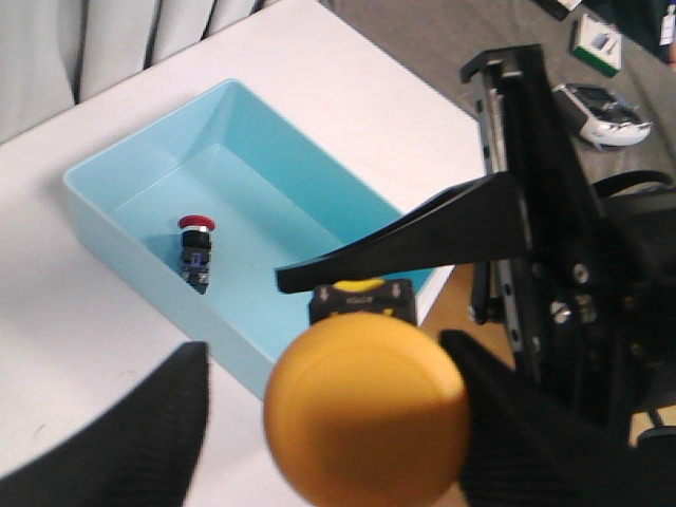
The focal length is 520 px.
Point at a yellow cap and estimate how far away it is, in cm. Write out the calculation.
Pixel: (364, 406)
Edges: (264, 409), (468, 409)
Apparent size = 468 - 264 = 204 px
True size ≈ 3.7 cm
Depth = focal length · true size / apparent size = 520 · 3.7 / 204 = 9.4 cm
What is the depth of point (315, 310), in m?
0.14
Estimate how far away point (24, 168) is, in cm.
54.6
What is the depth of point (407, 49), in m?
0.93
